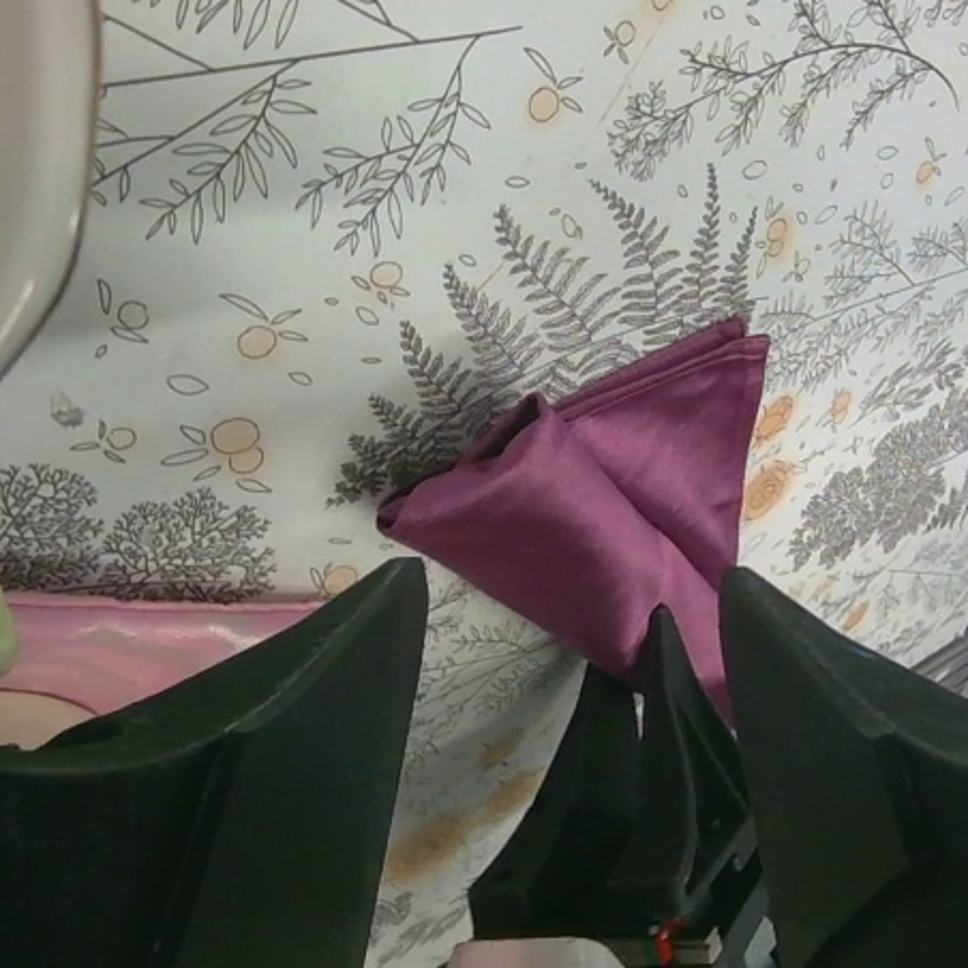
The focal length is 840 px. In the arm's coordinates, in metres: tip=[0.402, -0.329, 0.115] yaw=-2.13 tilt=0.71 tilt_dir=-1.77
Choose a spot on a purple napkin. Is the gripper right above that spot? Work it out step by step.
Purple napkin: at (590, 512)
Spot straight below the gripper: (338, 377)
Error right in the image ≈ 0.060 m
Error up in the image ≈ -0.057 m
Image right, in the arm's axes = (cos(yaw), sin(yaw)) = (cos(-2.13), sin(-2.13)) = (-0.531, -0.848)
Image up, in the arm's axes = (-sin(yaw), cos(yaw)) = (0.848, -0.531)
Move = error right * image right + error up * image up = 0.060 * (-0.531, -0.848) + (-0.057) * (0.848, -0.531) = (-0.080, -0.021) m
Target = tip + move = (0.402, -0.329) + (-0.080, -0.021) = (0.322, -0.350) m
Distance to move = sqrt((-0.080)^2 + (-0.021)^2) = 0.083 m
Lined up (within 0.02 m)? 0.083 >= 0.02, so no
